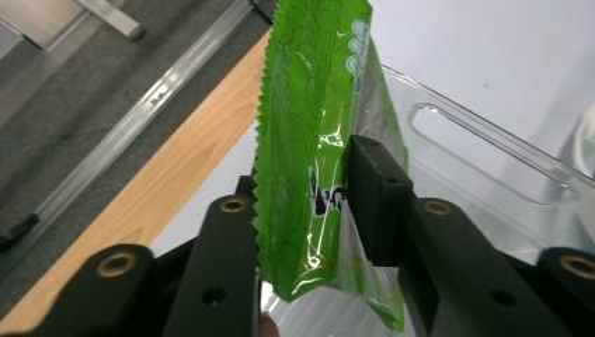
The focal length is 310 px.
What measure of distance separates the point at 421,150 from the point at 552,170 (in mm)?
86

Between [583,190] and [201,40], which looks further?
[201,40]

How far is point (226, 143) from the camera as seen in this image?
263 millimetres

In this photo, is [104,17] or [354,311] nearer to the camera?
[354,311]

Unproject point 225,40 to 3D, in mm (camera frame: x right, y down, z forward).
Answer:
(-264, -470, 1109)

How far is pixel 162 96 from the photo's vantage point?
41.87 inches

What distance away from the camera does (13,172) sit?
1.035 meters

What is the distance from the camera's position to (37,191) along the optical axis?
100.5cm

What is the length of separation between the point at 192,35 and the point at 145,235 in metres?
1.076

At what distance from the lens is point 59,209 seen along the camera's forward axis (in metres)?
0.975

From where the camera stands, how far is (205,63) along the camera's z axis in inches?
42.76

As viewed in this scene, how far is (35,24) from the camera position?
123.4 cm

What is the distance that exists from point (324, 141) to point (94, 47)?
4.642ft

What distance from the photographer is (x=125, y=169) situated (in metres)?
0.996

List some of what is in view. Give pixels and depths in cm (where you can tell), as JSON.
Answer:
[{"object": "clear plastic bin", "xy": [483, 134]}, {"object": "green snack packet", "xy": [302, 106], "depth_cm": 9.2}]

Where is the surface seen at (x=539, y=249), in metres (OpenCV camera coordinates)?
(0.154, 0.051, 0.192)

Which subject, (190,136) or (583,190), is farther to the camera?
(190,136)

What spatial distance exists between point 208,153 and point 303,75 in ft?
0.616
